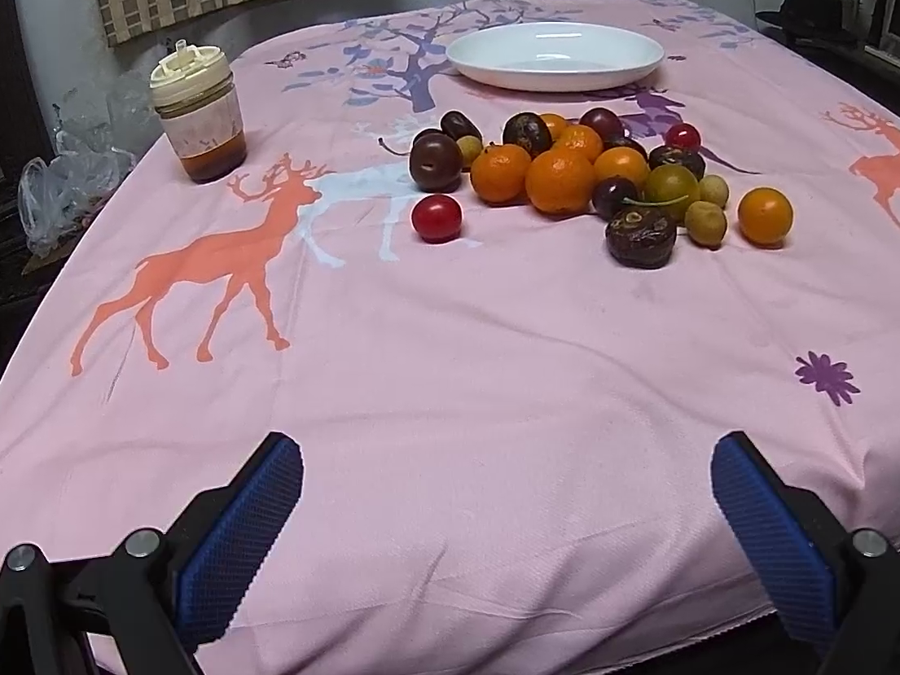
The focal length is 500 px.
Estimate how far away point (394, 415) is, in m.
0.213
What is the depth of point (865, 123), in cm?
42.8
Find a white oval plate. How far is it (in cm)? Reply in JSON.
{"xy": [542, 59], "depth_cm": 57.8}
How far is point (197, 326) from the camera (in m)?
0.267
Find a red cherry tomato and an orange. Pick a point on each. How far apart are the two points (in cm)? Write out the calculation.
Red cherry tomato: at (437, 216), depth ≈ 30.4 cm
Orange: at (559, 180), depth ≈ 30.4 cm
Gap across the image ≈ 7.9 cm
Depth gap = 30.4 − 30.4 = 0.0 cm
Straight-line distance = √(gap across the image² + depth gap²) = √(7.9² + 0.0²) = 7.9 cm
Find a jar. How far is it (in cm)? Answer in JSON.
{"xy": [193, 91], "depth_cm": 35.2}
